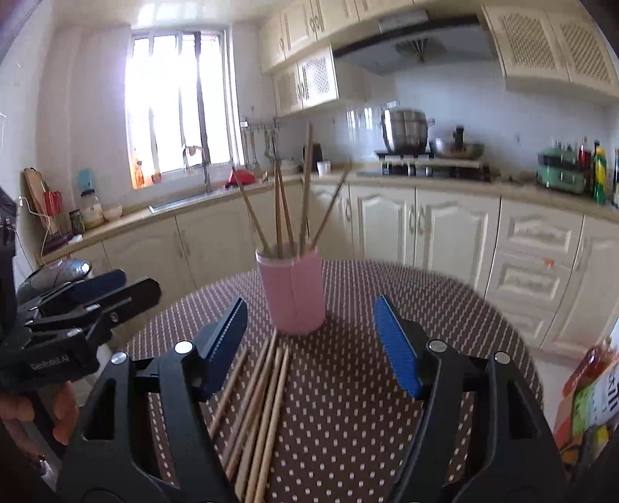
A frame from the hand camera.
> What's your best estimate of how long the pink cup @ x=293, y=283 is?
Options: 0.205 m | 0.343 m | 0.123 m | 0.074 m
0.123 m
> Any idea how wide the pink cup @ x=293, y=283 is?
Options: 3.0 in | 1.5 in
3.0 in
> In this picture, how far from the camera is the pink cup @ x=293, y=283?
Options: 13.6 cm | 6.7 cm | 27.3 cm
27.3 cm
